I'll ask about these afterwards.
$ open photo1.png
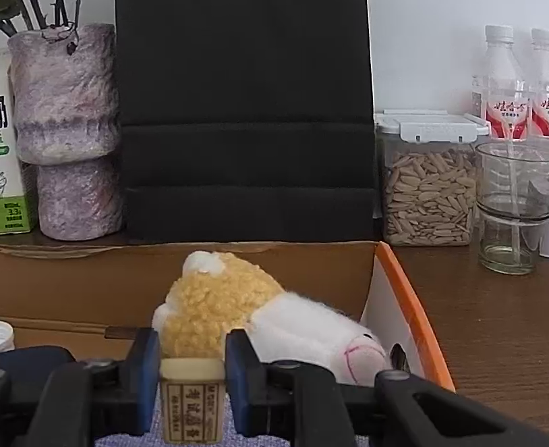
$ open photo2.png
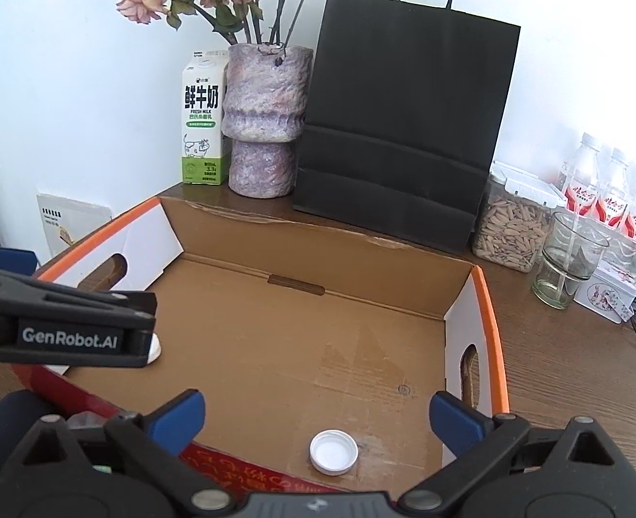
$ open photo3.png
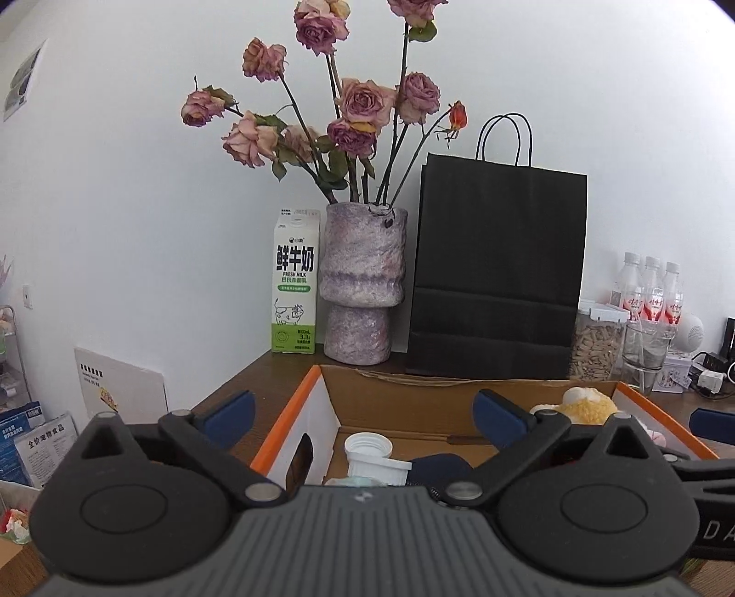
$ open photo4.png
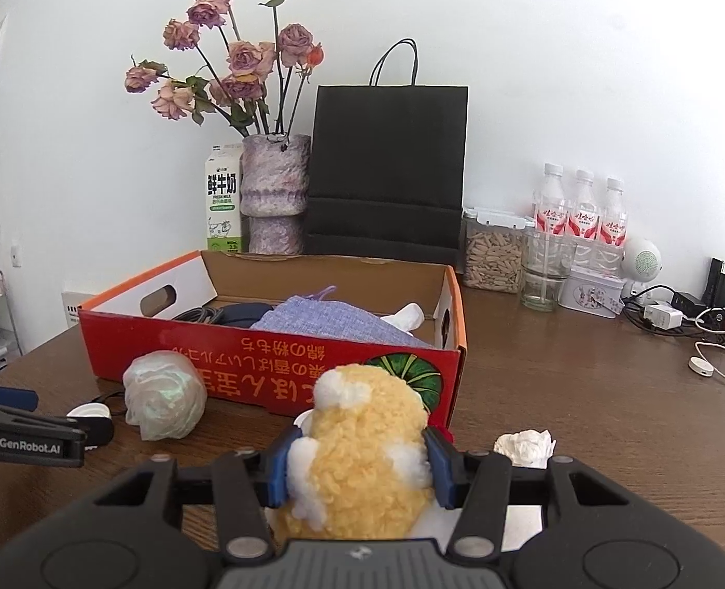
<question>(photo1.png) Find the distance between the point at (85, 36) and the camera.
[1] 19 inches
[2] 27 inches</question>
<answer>[1] 19 inches</answer>
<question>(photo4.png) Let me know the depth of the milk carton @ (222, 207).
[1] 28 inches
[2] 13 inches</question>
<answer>[1] 28 inches</answer>
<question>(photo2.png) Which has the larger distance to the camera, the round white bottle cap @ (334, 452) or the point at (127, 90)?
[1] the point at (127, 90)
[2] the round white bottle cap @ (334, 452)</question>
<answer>[1] the point at (127, 90)</answer>
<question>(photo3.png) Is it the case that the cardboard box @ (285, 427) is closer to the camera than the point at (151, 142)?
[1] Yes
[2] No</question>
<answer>[1] Yes</answer>
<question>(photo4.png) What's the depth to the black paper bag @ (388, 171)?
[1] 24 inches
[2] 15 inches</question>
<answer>[1] 24 inches</answer>
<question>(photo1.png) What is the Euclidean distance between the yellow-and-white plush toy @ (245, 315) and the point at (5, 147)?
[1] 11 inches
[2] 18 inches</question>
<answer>[2] 18 inches</answer>
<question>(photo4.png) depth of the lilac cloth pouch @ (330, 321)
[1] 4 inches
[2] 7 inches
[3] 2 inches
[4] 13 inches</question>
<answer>[4] 13 inches</answer>
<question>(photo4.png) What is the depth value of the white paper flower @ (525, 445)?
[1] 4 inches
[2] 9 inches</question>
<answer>[2] 9 inches</answer>
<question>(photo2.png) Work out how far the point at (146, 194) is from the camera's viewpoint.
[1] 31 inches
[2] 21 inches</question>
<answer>[1] 31 inches</answer>
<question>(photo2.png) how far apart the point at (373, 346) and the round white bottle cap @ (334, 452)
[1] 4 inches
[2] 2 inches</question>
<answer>[1] 4 inches</answer>
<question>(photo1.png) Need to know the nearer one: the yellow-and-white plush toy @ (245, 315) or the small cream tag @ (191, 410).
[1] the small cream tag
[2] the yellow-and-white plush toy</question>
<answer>[1] the small cream tag</answer>
